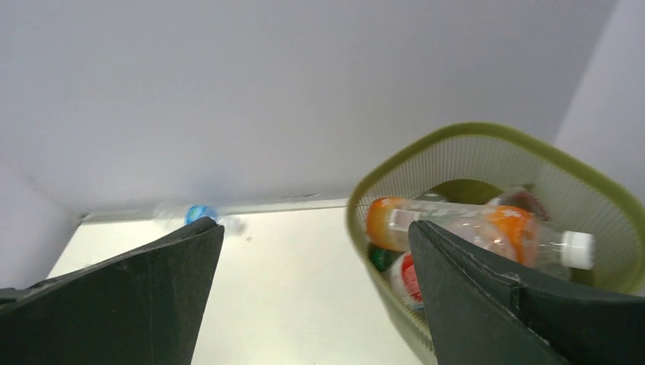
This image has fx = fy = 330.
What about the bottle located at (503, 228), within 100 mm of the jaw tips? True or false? false
